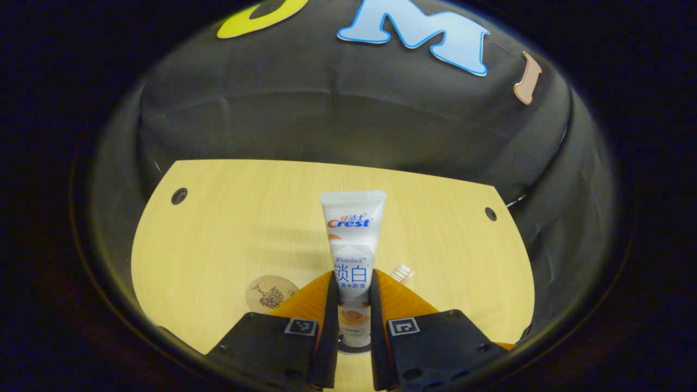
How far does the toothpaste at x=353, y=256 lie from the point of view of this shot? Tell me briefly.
Roughly 3.9in.
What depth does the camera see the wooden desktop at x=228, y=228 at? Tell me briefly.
10.9in or so.
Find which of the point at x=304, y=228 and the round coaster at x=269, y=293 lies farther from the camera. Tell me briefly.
Probably the point at x=304, y=228.
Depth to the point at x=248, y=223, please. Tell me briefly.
It's 11.5in away.
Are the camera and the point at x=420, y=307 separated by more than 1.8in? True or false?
True.
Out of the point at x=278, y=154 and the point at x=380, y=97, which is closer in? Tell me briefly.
It looks like the point at x=380, y=97 is nearer.
